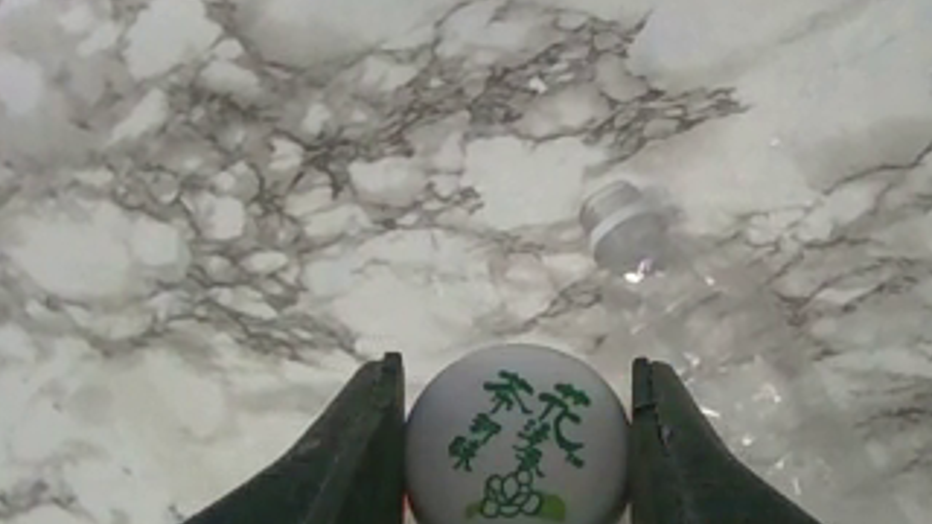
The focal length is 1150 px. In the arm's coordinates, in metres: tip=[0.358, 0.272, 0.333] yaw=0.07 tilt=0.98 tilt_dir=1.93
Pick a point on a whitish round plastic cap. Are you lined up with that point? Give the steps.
Whitish round plastic cap: pixel (516, 470)
Going straight down, the gripper lands at: (529, 396)
Offset right in the image ~ 0.003 m
Offset up in the image ~ -0.008 m
Image right, in the arm's axes = (cos(yaw), sin(yaw)) = (cos(0.07), sin(0.07)) = (0.998, 0.070)
Image up, in the arm's axes = (-sin(yaw), cos(yaw)) = (-0.070, 0.998)
Move = offset right * image right + offset up * image up = 0.003 * (0.998, 0.070) + (-0.008) * (-0.070, 0.998) = (0.004, -0.008) m
New position = tip + move = (0.358, 0.272) + (0.004, -0.008) = (0.362, 0.264) m
Length of the move = sqrt(0.004**2 + (-0.008)**2) = 0.009 m
Lined up (within 0.02 m)? 0.009 < 0.02, so yes
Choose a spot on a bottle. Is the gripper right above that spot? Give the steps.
Bottle: pixel (697, 312)
Going straight down, the gripper lands at: (529, 396)
Offset right in the image ~ -0.077 m (measured in the arm's xy plane; from this camera angle, the point appears right of the landing spot)
Offset up in the image ~ 0.009 m
Image right, in the arm's axes = (cos(yaw), sin(yaw)) = (cos(0.07), sin(0.07)) = (0.998, 0.070)
Image up, in the arm's axes = (-sin(yaw), cos(yaw)) = (-0.070, 0.998)
Move = offset right * image right + offset up * image up = -0.077 * (0.998, 0.070) + 0.009 * (-0.070, 0.998) = (-0.077, 0.004) m
New position = tip + move = (0.358, 0.272) + (-0.077, 0.004) = (0.281, 0.276) m
Length of the move = sqrt((-0.077)**2 + 0.004**2) = 0.077 m
Lined up (within 0.02 m)? 0.077 >= 0.02, so no
